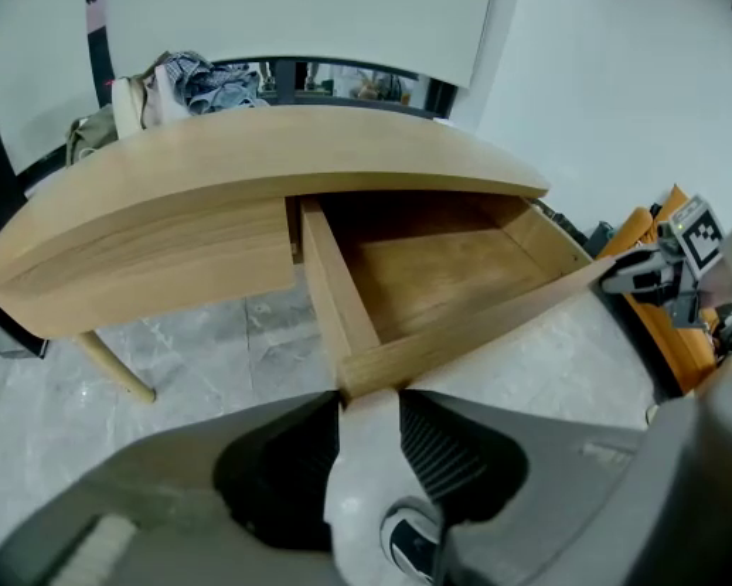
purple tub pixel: Not in this picture.
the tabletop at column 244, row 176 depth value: 12 cm.
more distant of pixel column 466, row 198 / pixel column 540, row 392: Pixel column 540, row 392.
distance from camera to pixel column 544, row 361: 57 cm.
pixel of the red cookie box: Not in the image.
